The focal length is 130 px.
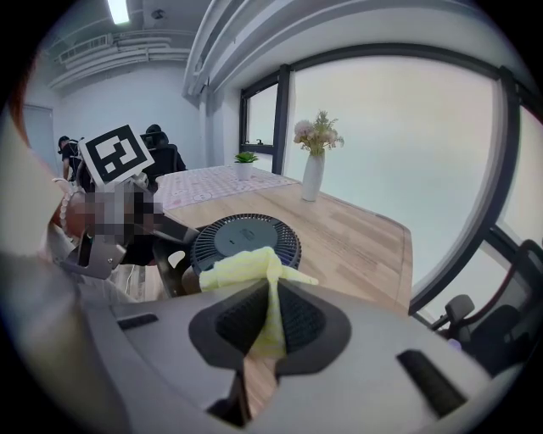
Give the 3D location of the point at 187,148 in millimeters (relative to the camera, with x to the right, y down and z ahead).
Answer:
(-1699, -1355, 2091)

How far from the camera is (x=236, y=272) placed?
4.70 inches

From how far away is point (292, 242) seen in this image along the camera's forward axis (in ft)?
0.539

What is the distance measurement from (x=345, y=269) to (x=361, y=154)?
879 mm

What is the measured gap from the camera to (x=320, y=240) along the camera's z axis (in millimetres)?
298

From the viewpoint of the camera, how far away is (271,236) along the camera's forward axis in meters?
0.165

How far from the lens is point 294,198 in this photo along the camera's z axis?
1.688ft

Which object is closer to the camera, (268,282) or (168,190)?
(268,282)

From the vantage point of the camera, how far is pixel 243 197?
0.489 m

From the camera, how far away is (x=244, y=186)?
2.026 feet

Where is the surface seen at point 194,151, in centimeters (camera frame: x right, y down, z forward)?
(-159.3, -132.8, 218.7)

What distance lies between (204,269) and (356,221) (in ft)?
1.466

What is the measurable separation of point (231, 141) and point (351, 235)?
213.9cm

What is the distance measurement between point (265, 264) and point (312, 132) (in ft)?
1.380

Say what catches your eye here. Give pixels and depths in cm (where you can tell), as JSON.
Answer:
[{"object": "soft yellow cloth", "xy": [247, 267], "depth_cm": 12.1}, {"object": "windows", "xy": [390, 162]}]

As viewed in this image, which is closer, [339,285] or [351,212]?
[339,285]

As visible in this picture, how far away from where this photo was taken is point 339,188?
37.27 inches

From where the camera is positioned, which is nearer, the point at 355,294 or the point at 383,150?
the point at 355,294
